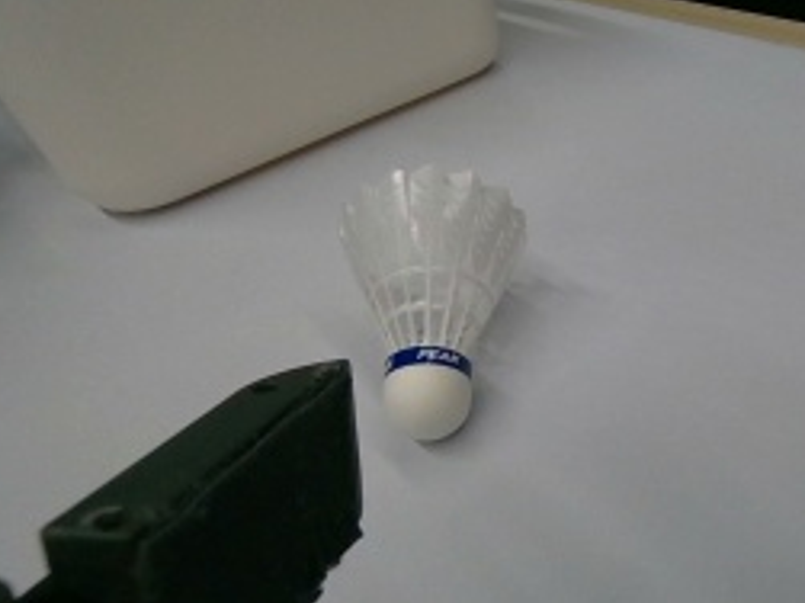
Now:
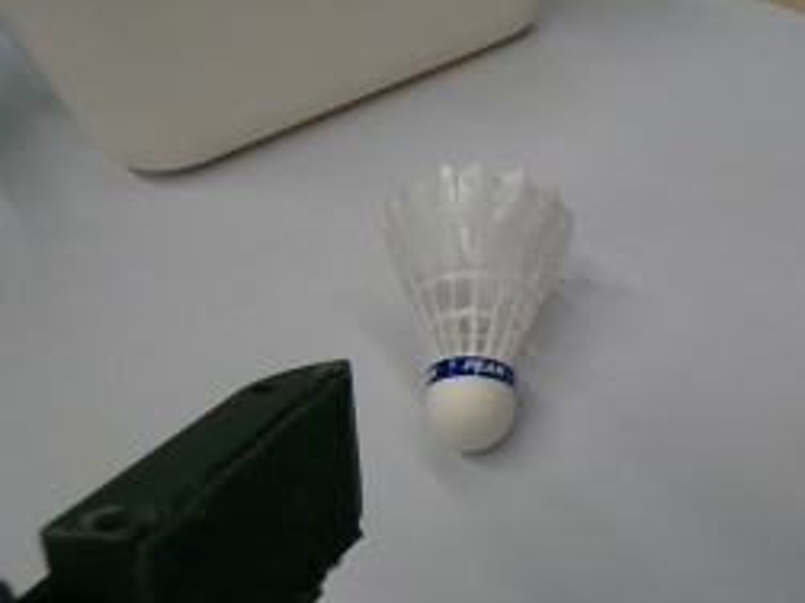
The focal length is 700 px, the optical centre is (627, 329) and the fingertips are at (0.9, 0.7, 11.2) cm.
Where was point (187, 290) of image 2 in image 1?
[157, 314]
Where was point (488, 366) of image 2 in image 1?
[443, 355]
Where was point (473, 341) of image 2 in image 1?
[427, 332]
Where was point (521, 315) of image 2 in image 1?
[475, 309]
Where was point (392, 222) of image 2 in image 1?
[349, 229]
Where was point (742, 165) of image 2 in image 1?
[700, 174]
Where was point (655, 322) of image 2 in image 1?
[612, 317]
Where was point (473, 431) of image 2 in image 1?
[428, 420]
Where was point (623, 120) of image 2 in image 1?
[582, 140]
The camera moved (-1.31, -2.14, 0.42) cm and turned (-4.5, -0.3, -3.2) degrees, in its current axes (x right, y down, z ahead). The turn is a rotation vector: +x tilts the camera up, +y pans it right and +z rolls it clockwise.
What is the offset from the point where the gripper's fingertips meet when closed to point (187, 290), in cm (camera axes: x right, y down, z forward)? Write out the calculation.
Match in image 1: (157, 314)
Lens distortion: small
Corrected for the turn = (157, 314) rotated by (4.5, 0.3, 3.2) degrees = (162, 233)
Disparity in y = 233 − 290 = -57 px
Pixels from centre = 233 − 329 = -96 px
Depth = (focal length × move down − pixels from centre × move ahead) / disparity = (700 × (-2.14) − (-96) × 0.42) / (-57) = (-1498 − (-40.32)) / (-57) = -1457.68 / (-57) = 25.6 cm
Right of the camera = (x − centre x) × depth / focal length = (187 − 627) × 25.6 / 700 = -16.1 cm
Down from the camera = (y − centre y) × depth / focal length = (290 − 329) × 25.6 / 700 = -1.4 cm
From the fingertips = (right, down, depth) − fingertips = (-16.1, -1.4, 25.6) − (0.9, 0.7, 11.2) = (-17.0, -2.1, 14.4) cm
Between the fingers? no
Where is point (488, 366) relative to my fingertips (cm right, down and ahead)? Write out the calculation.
Match in image 1: (443, 355)
Lens distortion: small
Corrected for the turn = (443, 355) rotated by (4.5, 0.3, 3.2) degrees = (447, 290)
Disparity in y = 290 − 366 = -76 px
Pixels from centre = 290 − 329 = -39 px
Depth = (focal length × move down − pixels from centre × move ahead) / disparity = (700 × (-2.14) − (-39) × 0.42) / (-76) = (-1498 − (-16.38)) / (-76) = -1481.62 / (-76) = 19.5 cm
Right of the camera = (x − centre x) × depth / focal length = (488 − 627) × 19.5 / 700 = -3.9 cm
Down from the camera = (y − centre y) × depth / focal length = (366 − 329) × 19.5 / 700 = 1.0 cm
From the fingertips = (right, down, depth) − fingertips = (-3.9, 1.0, 19.5) − (0.9, 0.7, 11.2) = (-4.8, 0.3, 8.3) cm
Between the fingers? no
